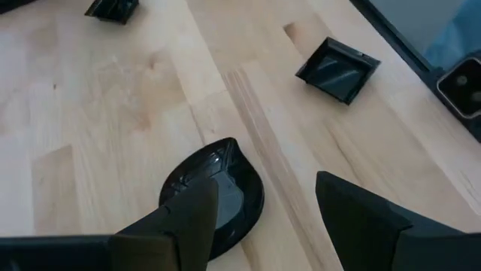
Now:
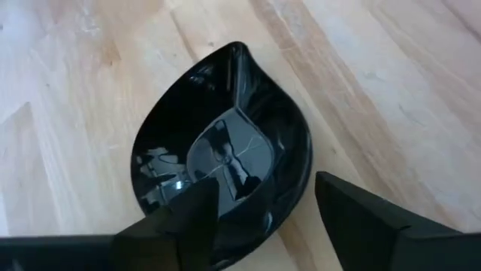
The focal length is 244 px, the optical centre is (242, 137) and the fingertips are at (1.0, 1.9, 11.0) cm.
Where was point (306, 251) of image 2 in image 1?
[256, 257]
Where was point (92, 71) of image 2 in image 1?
[128, 132]
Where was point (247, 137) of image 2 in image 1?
[230, 188]
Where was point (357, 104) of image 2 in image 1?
[289, 178]
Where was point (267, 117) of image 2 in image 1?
[242, 179]
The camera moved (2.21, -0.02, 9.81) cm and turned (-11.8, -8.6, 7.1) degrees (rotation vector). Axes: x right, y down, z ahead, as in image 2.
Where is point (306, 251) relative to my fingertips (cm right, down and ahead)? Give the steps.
Same point in image 1: (256, 257)
Lens distortion: small
With the camera's turn undone = (256, 257) rotated by (11.8, 8.6, -7.1) degrees = (302, 197)
Shift in y = 197 - 251 = -54 px
Pixels from centre = 197 - 137 = 60 px
Depth = (focal length * move down - pixels from centre * move ahead) / shift = (244 * (-0.02) - 60 * 9.81) / (-54) = (-4.88 - 588.6) / (-54) = -593.48 / (-54) = 11.0 cm
Right of the camera = (x - centre x) * depth / focal length = (306 - 242) * 11.0 / 244 = 2.9 cm
Down from the camera = (y - centre y) * depth / focal length = (251 - 137) * 11.0 / 244 = 5.1 cm
From the fingertips = (right, down, depth) - fingertips = (2.9, 5.1, 11.0) - (1.0, 1.9, 11.0) = (1.9, 3.2, 0.0) cm
Between the fingers? no
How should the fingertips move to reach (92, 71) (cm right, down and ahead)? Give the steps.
Same point in image 1: (128, 132)
Lens distortion: small
With the camera's turn undone = (128, 132) rotated by (11.8, 8.6, -7.1) degrees = (165, 94)
Shift in x = 165 - 92 = 73 px
Pixels from centre = 165 - 242 = -77 px
Depth = (focal length * move right - pixels from centre * move ahead) / shift = (244 * 2.21 - (-77) * 9.81) / 73 = (539.24 - (-755.37)) / 73 = 1294.61 / 73 = 17.7 cm
Right of the camera: about -11.0 cm
Down from the camera: about -4.9 cm
From the fingertips = (right, down, depth) - fingertips = (-11.0, -4.9, 17.7) - (1.0, 1.9, 11.0) = (-12.0, -6.8, 6.7) cm
Between the fingers? no
